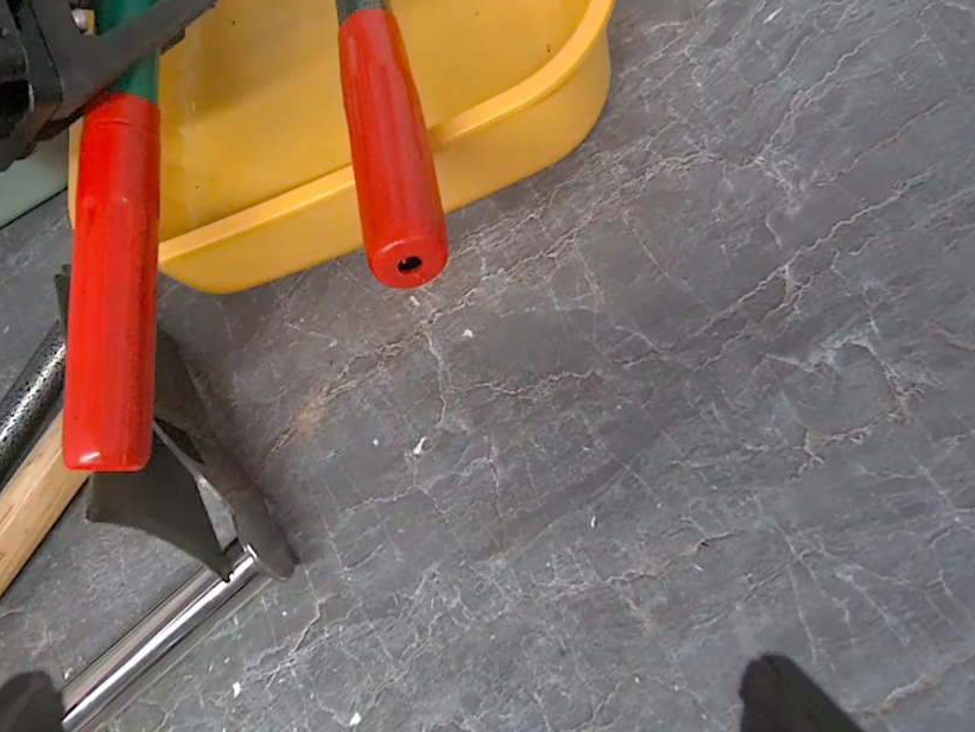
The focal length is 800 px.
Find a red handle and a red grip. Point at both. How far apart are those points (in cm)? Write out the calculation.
Red handle: at (116, 193), depth ≈ 24.4 cm
Red grip: at (401, 212), depth ≈ 24.2 cm
Difference in the image plane ≈ 8.7 cm
Depth difference = 24.4 − 24.2 = 0.2 cm
Total distance = √(difference in the image plane² + depth difference²) = √(8.7² + 0.2²) = 8.7 cm
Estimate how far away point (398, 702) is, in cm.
28.8
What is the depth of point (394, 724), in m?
0.286
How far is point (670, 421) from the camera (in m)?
0.287
